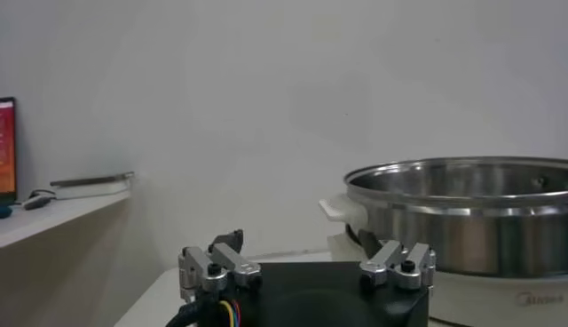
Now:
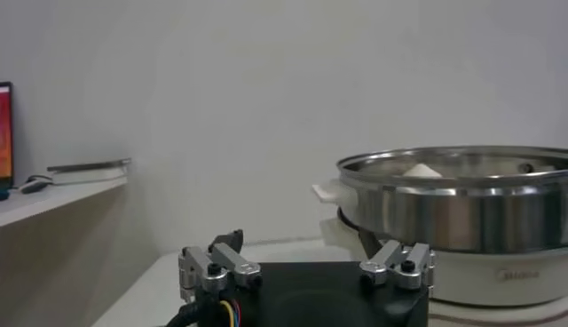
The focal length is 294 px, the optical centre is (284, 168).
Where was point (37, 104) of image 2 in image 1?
[41, 118]
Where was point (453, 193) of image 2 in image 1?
[468, 213]
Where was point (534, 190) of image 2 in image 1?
[555, 210]
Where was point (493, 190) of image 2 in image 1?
[510, 210]
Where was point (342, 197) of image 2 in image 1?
[350, 215]
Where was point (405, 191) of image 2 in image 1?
[416, 210]
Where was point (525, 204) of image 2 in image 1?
[546, 225]
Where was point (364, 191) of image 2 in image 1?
[373, 208]
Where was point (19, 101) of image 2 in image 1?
[22, 115]
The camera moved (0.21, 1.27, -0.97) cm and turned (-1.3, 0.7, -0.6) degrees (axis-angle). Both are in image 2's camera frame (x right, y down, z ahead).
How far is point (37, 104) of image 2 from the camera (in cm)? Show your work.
In image 1: (41, 118)
Lens distortion: small
Without the rotation = (41, 118) rotated by (1.3, -0.7, 0.6) degrees = (34, 108)
Parallax in y = 108 - 104 = 4 px, too small to triangulate
Depth by eye ≈ 69.4 cm
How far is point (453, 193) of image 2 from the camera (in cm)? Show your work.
In image 1: (468, 213)
Lens distortion: small
Without the rotation = (468, 213) rotated by (1.3, -0.7, 0.6) degrees = (462, 208)
Parallax in y = 208 - 193 = 15 px
Pixels from centre = 208 - 168 = 40 px
Depth = (focal length × move down - pixels from centre × move ahead) / parallax = (294 × 1.27 - 40 × (-0.97)) / 15 = (373.38 - (-38.8)) / 15 = 412.18 / 15 = 27.5 cm
